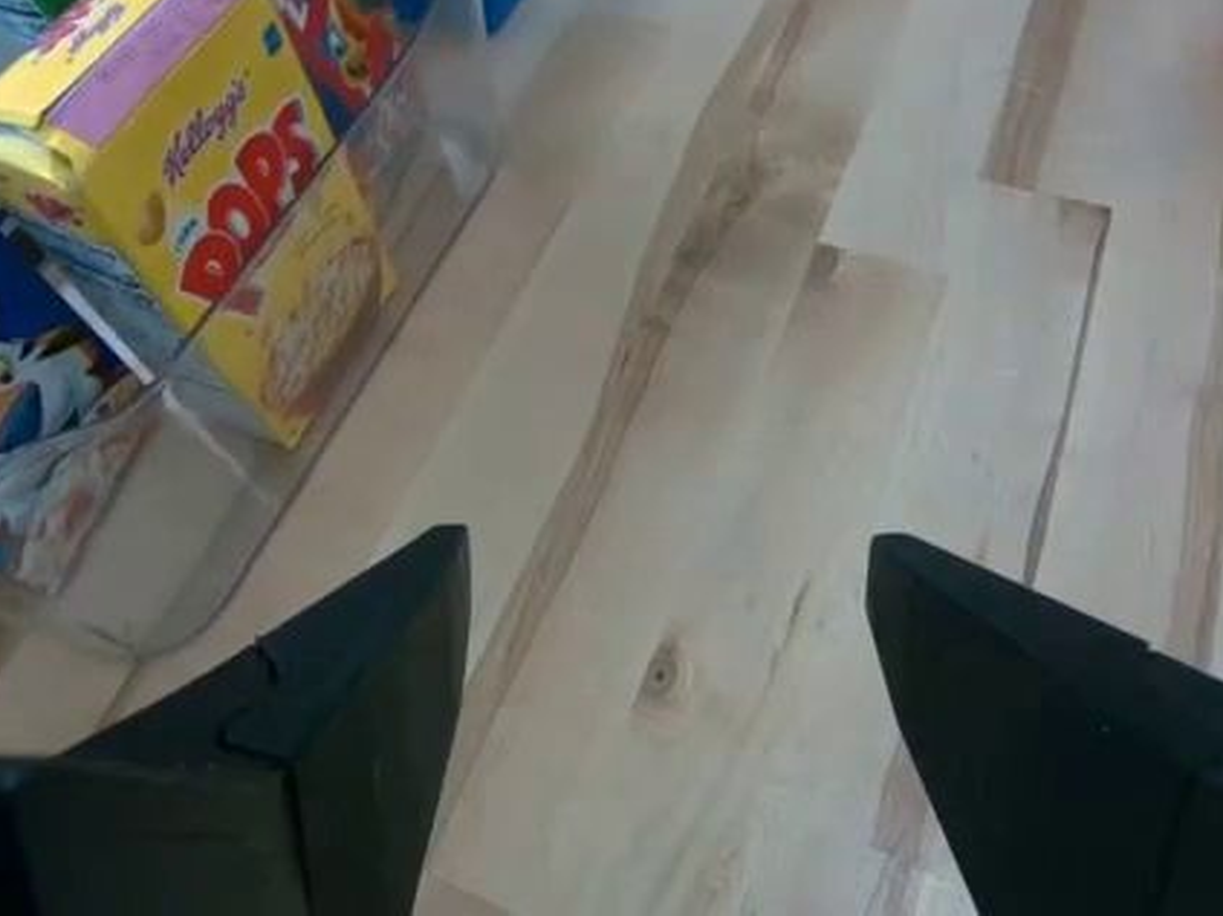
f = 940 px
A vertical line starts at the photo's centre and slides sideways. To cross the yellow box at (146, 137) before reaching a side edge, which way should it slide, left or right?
Left.

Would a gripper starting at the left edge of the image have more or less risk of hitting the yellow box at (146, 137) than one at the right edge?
More.

